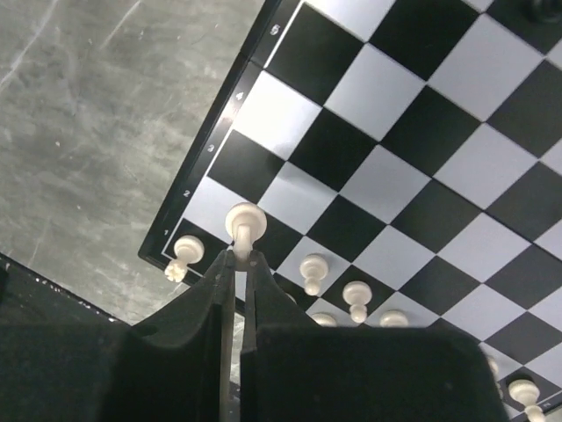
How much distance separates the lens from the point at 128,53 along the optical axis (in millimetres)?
194

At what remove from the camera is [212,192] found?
0.209 m

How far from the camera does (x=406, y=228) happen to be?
204 millimetres

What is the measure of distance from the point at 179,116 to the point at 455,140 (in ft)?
0.460

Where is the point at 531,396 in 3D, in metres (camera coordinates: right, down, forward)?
(0.152, 0.113, 0.240)

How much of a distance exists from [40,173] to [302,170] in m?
0.172

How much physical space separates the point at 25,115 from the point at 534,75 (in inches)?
10.41

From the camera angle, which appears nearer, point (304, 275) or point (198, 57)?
point (198, 57)

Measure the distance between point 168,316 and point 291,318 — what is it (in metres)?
0.026

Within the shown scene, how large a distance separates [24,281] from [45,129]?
138 mm

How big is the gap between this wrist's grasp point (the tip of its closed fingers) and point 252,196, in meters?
0.064

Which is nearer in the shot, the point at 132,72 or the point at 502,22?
the point at 502,22

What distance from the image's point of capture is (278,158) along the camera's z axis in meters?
0.195

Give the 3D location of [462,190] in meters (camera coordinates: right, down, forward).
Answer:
(0.088, -0.010, 0.190)

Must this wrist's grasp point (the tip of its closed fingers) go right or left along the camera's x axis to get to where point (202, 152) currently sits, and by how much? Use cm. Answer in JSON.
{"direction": "left", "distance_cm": 2.6}

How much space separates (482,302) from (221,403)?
19.0 centimetres

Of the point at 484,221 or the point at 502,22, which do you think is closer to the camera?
the point at 502,22

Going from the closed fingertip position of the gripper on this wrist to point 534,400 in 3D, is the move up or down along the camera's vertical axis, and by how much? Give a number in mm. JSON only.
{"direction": "down", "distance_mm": 97}

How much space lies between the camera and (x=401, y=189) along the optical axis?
19.4cm

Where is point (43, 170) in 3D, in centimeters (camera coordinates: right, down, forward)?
(-15.4, -2.6, 23.6)

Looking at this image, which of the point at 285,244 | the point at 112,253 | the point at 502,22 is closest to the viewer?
the point at 502,22

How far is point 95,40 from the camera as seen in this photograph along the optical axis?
0.193 meters

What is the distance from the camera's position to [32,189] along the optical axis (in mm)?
244

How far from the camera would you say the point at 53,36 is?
194 mm

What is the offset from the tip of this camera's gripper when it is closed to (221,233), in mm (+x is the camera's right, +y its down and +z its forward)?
(-19, -5, 72)

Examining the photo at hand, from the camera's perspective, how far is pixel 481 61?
0.532 feet

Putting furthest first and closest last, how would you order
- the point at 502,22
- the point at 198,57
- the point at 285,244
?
the point at 285,244 > the point at 198,57 > the point at 502,22
